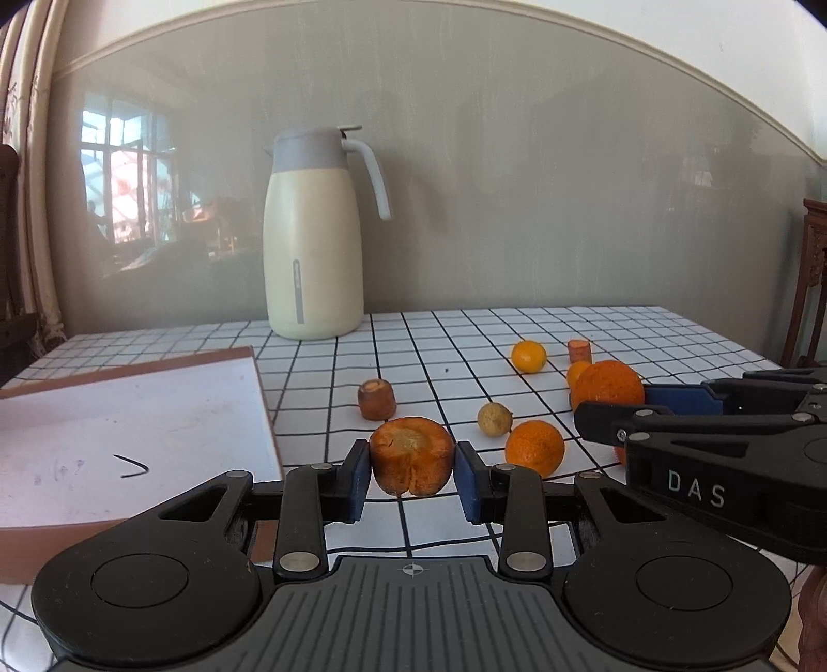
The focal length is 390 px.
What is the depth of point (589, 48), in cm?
48.8
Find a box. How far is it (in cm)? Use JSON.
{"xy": [129, 439], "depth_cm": 25.5}
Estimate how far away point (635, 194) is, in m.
0.601
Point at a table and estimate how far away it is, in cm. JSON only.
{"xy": [646, 331], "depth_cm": 51.6}
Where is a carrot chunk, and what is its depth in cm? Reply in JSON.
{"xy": [412, 455], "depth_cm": 13.7}
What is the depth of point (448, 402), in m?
0.336
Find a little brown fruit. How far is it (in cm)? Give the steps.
Location: (495, 418)
Endpoints: (482, 432), (507, 408)
Size in pixels = sqrt((507 - 482)^2 + (432 - 408)^2) = 35 px
Actual size ≈ 2.6 cm
Depth = focal length * actual size / size in pixels = 390 * 2.6 / 35 = 29.0 cm
